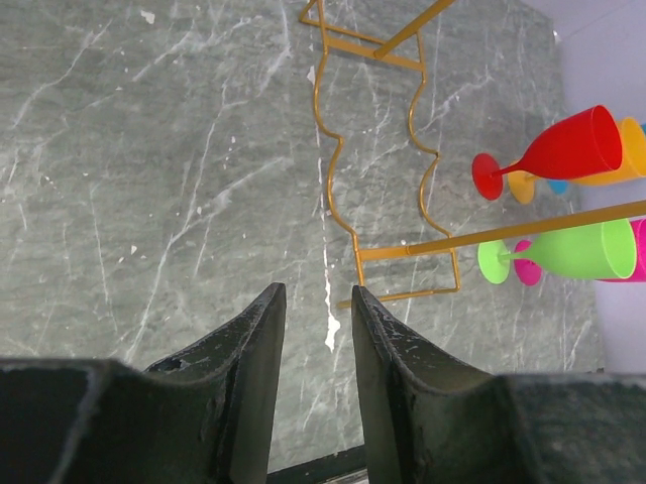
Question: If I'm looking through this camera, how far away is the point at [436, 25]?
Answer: Roughly 23.7 inches

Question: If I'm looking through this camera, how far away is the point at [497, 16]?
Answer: Roughly 27.5 inches

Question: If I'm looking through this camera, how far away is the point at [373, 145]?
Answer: Roughly 19.5 inches

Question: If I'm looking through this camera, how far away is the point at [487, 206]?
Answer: Roughly 23.6 inches

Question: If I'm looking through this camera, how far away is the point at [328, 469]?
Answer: Roughly 15.8 inches

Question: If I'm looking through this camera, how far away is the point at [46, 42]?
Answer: Roughly 12.6 inches

